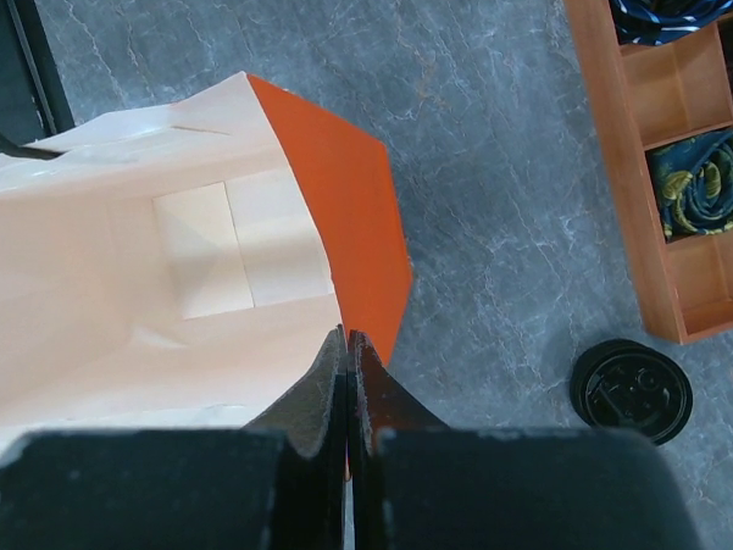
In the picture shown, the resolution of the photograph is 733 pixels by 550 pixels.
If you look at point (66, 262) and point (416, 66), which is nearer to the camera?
point (66, 262)

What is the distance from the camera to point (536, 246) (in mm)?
447

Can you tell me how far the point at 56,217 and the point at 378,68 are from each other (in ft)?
0.925

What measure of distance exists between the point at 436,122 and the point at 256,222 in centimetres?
18.4

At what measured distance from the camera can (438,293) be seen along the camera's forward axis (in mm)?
443

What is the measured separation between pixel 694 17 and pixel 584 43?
0.078 m

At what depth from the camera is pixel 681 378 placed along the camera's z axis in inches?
16.12

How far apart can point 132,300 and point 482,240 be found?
0.299 metres

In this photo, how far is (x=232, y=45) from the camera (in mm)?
404

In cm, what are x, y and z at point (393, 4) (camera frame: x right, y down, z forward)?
(2.3, -23.6, 41.3)

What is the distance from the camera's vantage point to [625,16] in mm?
385

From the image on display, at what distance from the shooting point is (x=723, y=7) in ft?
1.183

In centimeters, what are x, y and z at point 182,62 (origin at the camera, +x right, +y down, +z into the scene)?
(-15.8, -18.2, 40.2)

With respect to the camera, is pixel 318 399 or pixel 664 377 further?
pixel 664 377

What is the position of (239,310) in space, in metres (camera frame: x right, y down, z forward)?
(-0.102, 0.029, 0.383)

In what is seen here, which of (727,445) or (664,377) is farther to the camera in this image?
(727,445)

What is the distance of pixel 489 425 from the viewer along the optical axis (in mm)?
462

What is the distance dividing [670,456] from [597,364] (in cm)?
15.9

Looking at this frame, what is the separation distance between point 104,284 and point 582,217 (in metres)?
0.406

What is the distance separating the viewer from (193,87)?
0.405m

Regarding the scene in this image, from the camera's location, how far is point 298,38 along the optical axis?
1.341ft

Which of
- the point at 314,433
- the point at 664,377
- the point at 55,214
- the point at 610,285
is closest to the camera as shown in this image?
the point at 314,433

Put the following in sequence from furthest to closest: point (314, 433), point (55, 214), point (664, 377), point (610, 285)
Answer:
point (610, 285) > point (664, 377) > point (55, 214) > point (314, 433)
